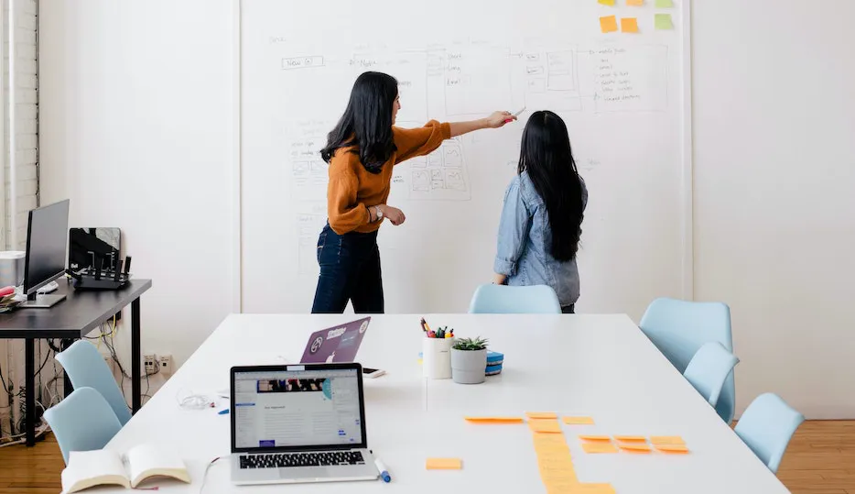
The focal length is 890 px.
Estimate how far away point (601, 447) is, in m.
2.061
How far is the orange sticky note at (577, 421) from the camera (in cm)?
222.9
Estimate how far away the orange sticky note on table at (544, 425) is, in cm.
218.4
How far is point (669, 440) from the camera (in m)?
2.102
